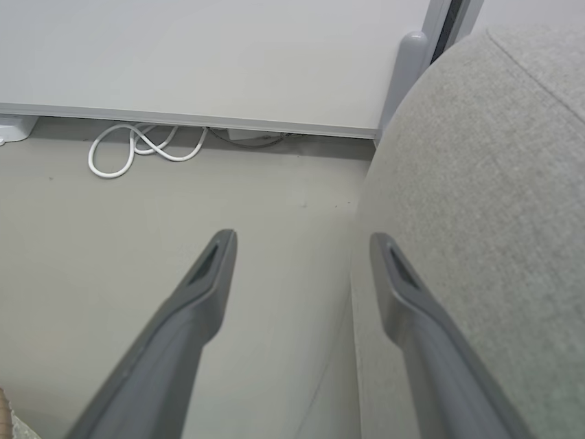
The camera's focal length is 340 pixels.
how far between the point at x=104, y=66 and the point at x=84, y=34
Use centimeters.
The point at x=104, y=66 and the point at x=84, y=34 are 4.9 cm apart.

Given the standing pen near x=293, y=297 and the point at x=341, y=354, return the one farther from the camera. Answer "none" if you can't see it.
none

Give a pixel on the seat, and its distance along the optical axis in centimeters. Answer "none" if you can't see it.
x=555, y=220, 9.9 cm

